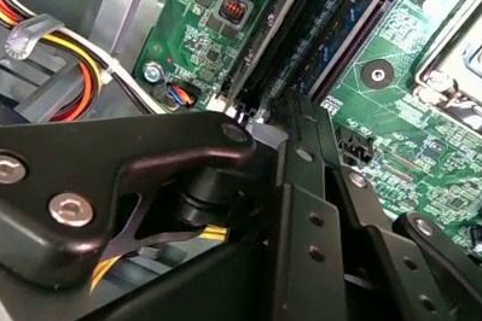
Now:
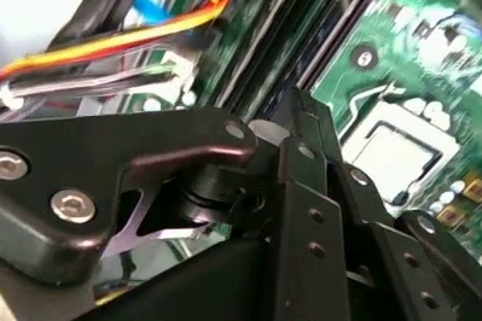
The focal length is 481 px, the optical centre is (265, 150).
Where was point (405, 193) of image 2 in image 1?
out of view
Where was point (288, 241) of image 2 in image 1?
on the gripper
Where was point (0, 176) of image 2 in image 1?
on the gripper
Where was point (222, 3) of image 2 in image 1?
out of view
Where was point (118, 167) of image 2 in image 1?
on the gripper
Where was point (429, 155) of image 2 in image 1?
out of view
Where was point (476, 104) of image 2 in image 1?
out of view
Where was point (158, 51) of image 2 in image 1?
out of view
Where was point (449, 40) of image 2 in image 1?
out of view
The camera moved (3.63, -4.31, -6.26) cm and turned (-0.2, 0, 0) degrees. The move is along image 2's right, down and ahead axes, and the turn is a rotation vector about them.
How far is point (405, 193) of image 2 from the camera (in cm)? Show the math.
Match in image 1: out of view, so can't triangulate
Depth ≈ 23.1 cm
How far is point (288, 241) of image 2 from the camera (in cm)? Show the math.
Match in image 1: it moves with the camera, so can't triangulate
Depth ≈ 8.4 cm
